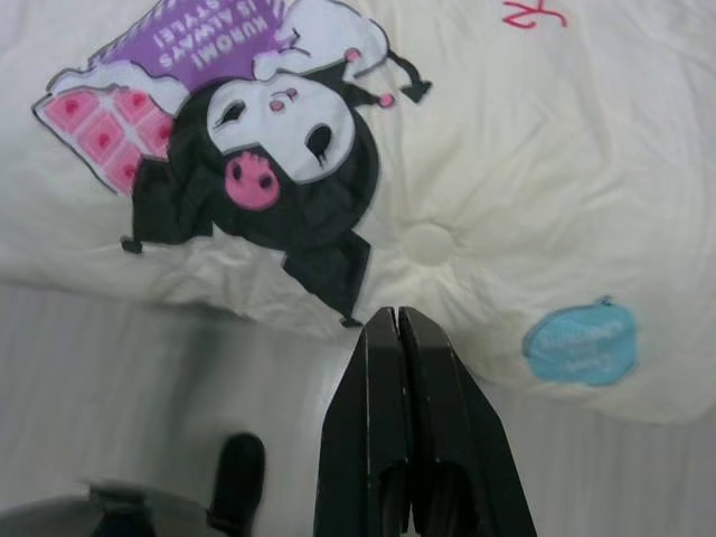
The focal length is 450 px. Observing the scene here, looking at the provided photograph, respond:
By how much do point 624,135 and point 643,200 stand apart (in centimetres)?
4.8

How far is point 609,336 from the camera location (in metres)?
0.332

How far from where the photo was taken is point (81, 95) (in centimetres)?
31.9

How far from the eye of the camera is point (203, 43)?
0.325 m

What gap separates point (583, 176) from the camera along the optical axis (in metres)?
0.308

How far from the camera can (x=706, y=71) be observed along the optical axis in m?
0.331

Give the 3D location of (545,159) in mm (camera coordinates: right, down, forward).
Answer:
(130, -72, 310)

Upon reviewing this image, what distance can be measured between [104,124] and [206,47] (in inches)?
3.59

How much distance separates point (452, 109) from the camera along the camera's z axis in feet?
1.048

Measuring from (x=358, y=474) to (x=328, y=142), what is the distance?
273 millimetres

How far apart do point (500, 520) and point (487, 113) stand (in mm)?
303

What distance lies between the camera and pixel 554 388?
0.367 m

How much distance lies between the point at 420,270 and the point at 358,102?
0.128 m

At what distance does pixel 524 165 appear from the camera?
0.310 metres

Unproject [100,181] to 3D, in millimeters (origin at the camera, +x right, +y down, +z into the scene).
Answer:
(-185, -58, 321)

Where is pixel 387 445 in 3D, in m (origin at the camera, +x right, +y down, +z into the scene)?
(0.005, 0.028, 0.068)

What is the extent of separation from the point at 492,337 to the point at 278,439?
0.513 metres

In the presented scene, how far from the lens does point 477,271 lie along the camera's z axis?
0.326 meters
